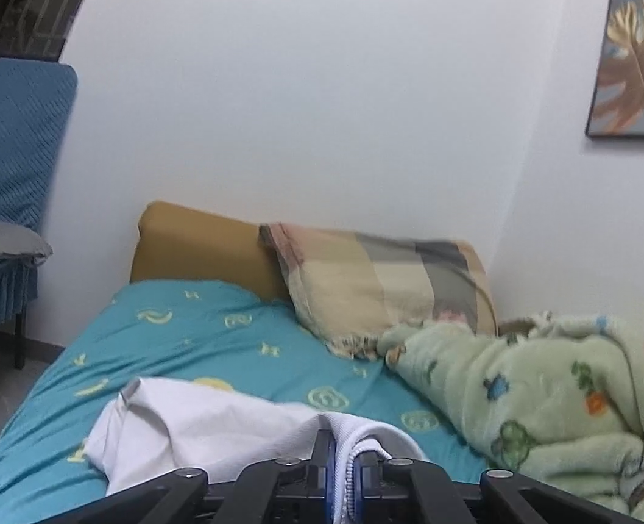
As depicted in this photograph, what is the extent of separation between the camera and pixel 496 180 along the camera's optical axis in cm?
145.2

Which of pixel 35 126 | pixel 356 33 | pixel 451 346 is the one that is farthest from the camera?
pixel 356 33

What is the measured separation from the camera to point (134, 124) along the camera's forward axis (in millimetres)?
1194

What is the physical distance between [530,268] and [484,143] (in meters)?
0.442

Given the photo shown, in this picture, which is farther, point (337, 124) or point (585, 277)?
point (337, 124)

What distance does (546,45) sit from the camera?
1.403 meters

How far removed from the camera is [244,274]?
1164 millimetres

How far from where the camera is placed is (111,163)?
119.8 centimetres

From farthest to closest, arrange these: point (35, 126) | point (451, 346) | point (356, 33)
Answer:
point (356, 33) → point (35, 126) → point (451, 346)

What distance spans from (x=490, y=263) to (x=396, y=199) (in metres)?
0.413

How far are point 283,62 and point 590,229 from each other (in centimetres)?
99.1

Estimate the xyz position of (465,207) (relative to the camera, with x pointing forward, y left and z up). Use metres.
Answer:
(1.442, -0.466, 0.189)

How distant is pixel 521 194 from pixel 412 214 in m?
0.406

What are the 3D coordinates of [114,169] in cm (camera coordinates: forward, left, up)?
(120.2, 59.4, 28.3)

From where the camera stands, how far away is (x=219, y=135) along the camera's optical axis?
1.249 meters

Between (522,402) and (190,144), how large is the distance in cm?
106.9

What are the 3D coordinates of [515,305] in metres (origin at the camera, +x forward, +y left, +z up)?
(1.348, -0.611, -0.124)

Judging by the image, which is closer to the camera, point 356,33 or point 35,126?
point 35,126

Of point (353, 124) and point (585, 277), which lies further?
point (353, 124)

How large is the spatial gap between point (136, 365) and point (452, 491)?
59.8 cm

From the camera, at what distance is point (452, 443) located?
680mm

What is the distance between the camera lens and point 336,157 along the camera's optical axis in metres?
1.329

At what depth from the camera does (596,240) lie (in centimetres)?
107.8
